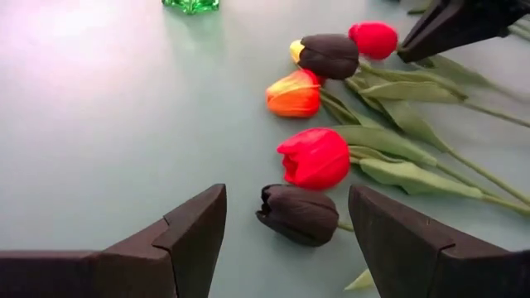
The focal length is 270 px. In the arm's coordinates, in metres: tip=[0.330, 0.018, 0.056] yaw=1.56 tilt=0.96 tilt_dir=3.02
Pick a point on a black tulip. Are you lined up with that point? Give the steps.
Black tulip: pixel (299, 213)
Where the gripper would land, going straight down: (266, 242)
Error right in the image ≈ 0.014 m
Error up in the image ≈ 0.008 m
Image right, in the arm's axes = (cos(yaw), sin(yaw)) = (cos(1.56), sin(1.56)) = (0.011, 1.000)
Image up, in the arm's axes = (-sin(yaw), cos(yaw)) = (-1.000, 0.011)
Move = error right · image right + error up · image up = 0.014 · (0.011, 1.000) + 0.008 · (-1.000, 0.011) = (-0.008, 0.014) m
New position = tip + move = (0.330, 0.018) + (-0.008, 0.014) = (0.322, 0.032) m
Distance to move = √((-0.008)² + 0.014²) = 0.016 m
Lined up (within 0.02 m)? 0.016 < 0.02, so yes
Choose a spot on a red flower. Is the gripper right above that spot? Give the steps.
Red flower: pixel (315, 162)
Where the gripper would land, going straight down: (266, 242)
Error right in the image ≈ 0.029 m
Error up in the image ≈ 0.048 m
Image right, in the arm's axes = (cos(yaw), sin(yaw)) = (cos(1.56), sin(1.56)) = (0.011, 1.000)
Image up, in the arm's axes = (-sin(yaw), cos(yaw)) = (-1.000, 0.011)
Move = error right · image right + error up · image up = 0.029 · (0.011, 1.000) + 0.048 · (-1.000, 0.011) = (-0.048, 0.030) m
New position = tip + move = (0.330, 0.018) + (-0.048, 0.030) = (0.282, 0.048) m
Distance to move = √((-0.048)² + 0.030²) = 0.057 m
Lined up (within 0.02 m)? 0.057 ≥ 0.02, so no
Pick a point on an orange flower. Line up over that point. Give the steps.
Orange flower: pixel (293, 93)
Where the gripper would land, going straight down: (266, 242)
Error right in the image ≈ 0.016 m
Error up in the image ≈ 0.102 m
Image right, in the arm's axes = (cos(yaw), sin(yaw)) = (cos(1.56), sin(1.56)) = (0.011, 1.000)
Image up, in the arm's axes = (-sin(yaw), cos(yaw)) = (-1.000, 0.011)
Move = error right · image right + error up · image up = 0.016 · (0.011, 1.000) + 0.102 · (-1.000, 0.011) = (-0.102, 0.017) m
New position = tip + move = (0.330, 0.018) + (-0.102, 0.017) = (0.228, 0.035) m
Distance to move = √((-0.102)² + 0.017²) = 0.103 m
Lined up before the move (within 0.02 m)? 0.103 ≥ 0.02, so no
